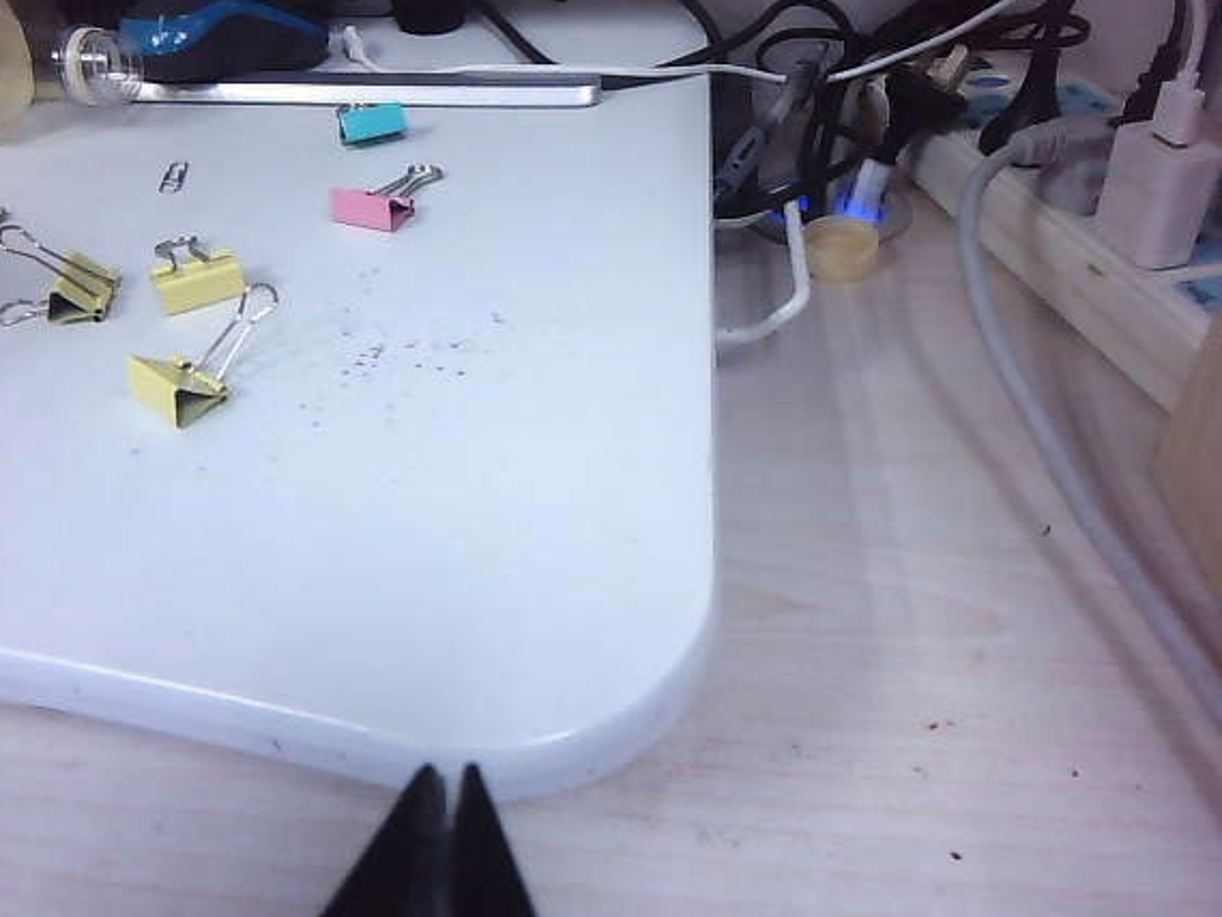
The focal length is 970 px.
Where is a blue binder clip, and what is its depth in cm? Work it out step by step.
Location: (366, 123)
Edge pixels: (340, 125), (404, 121)
Apparent size = √((404 - 340)² + (125 - 121)²) = 64 px
Physical size ≈ 2.6 cm
Distance from the camera = focal length × physical size / apparent size = 970 × 2.6 / 64 = 39.4 cm
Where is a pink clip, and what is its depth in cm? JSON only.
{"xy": [379, 209], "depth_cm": 34.2}
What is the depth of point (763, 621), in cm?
27.4
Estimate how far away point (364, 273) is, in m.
0.32
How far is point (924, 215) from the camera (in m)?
0.45
